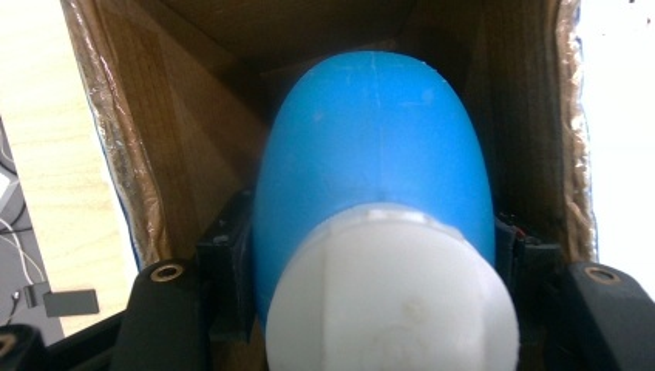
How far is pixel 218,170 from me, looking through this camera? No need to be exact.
11 centimeters.
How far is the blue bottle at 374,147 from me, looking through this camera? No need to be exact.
6 centimeters.
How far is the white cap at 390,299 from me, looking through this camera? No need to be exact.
5 centimeters.
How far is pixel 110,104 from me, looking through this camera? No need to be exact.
7 centimeters.
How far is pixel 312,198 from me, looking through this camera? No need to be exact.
6 centimeters.
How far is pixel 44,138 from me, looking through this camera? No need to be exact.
26 centimeters.
